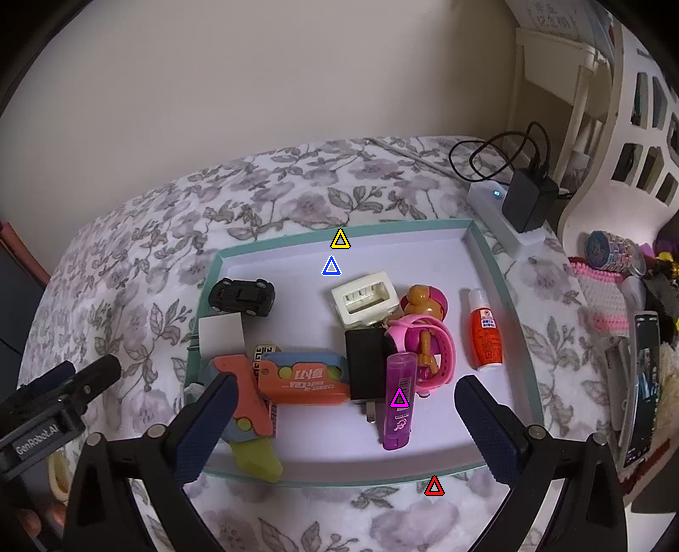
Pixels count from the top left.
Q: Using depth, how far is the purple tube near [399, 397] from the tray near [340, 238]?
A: 17.8cm
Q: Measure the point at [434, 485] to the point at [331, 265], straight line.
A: 23.2cm
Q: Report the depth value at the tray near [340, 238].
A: 27.3cm
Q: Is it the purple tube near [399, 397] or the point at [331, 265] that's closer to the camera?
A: the purple tube near [399, 397]
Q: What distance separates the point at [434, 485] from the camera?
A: 15.7cm
